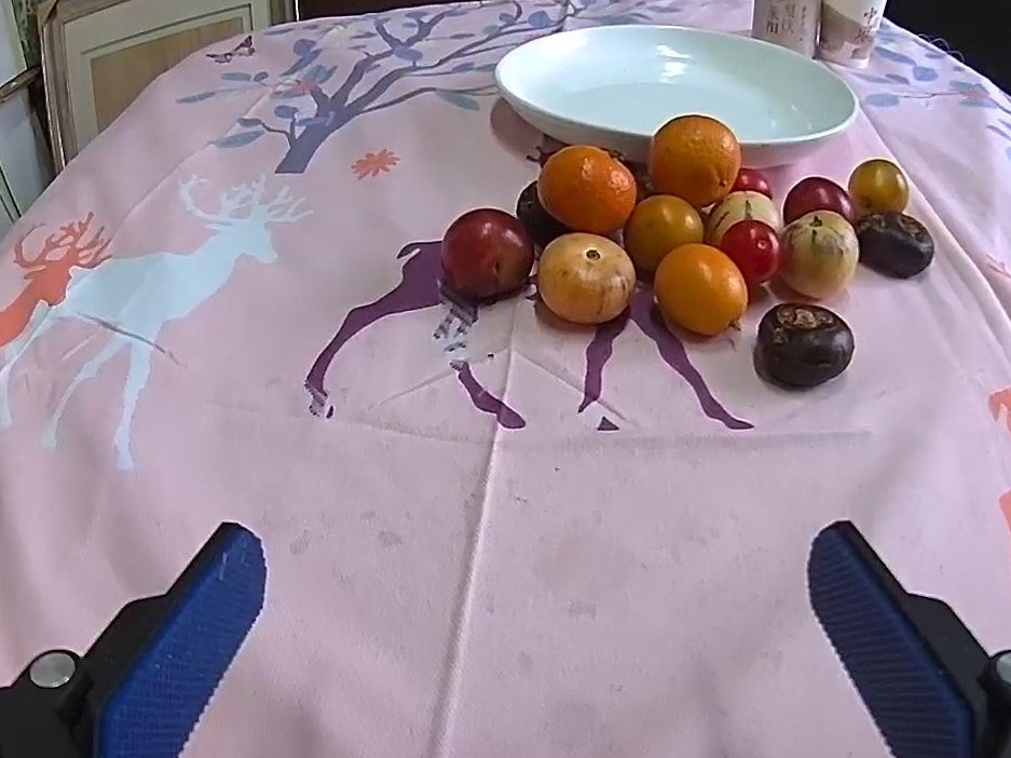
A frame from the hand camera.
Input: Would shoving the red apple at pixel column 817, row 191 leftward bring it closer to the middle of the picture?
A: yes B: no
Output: A
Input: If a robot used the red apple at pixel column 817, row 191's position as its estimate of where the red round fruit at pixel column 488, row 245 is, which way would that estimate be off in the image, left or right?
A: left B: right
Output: B
